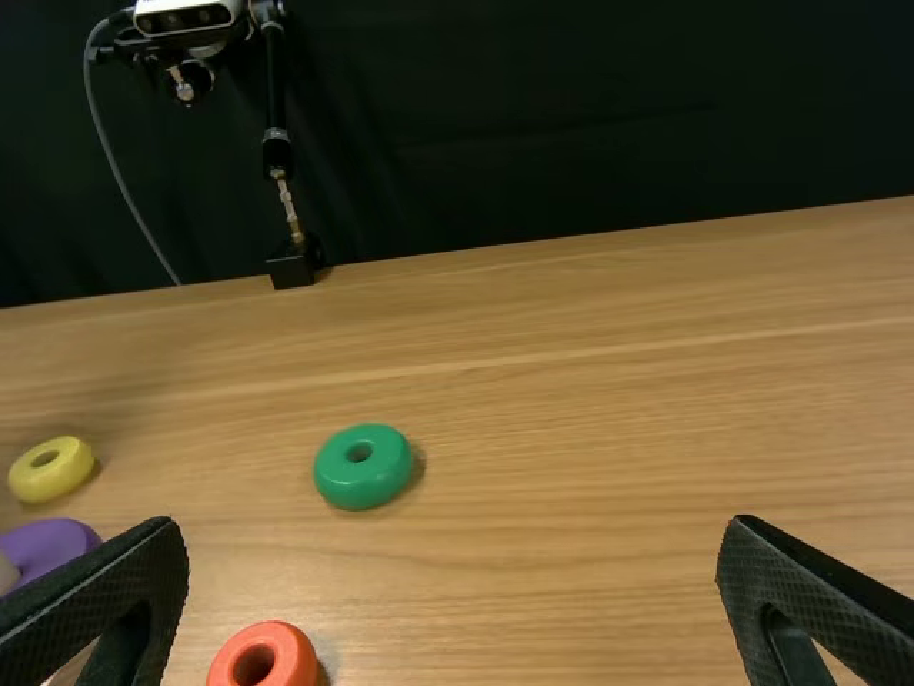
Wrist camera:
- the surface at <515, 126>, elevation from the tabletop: 10.2 centimetres
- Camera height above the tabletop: 23.1 centimetres
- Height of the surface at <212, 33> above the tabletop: 24.4 centimetres
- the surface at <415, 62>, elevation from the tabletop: 18.6 centimetres
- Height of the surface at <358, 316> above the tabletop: 0.0 centimetres
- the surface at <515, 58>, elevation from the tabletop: 17.3 centimetres
